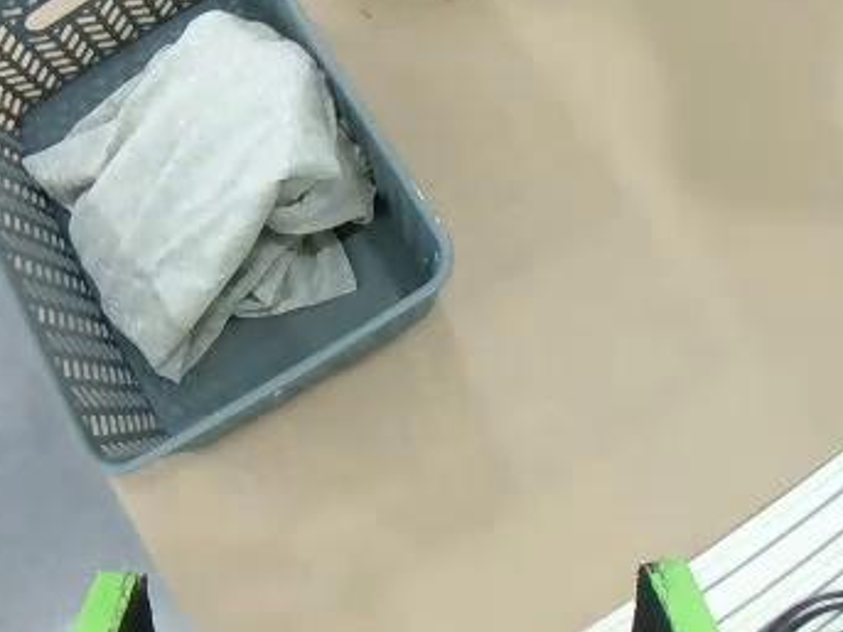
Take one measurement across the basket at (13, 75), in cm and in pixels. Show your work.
Physical span ≈ 22.3 cm
Opposite edges: (11, 282), (341, 72)
Span in the image = sqrt((341 - 11)^2 + (282 - 72)^2) = 391 px
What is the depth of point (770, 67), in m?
0.570
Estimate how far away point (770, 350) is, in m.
0.543
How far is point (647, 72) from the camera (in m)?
0.578
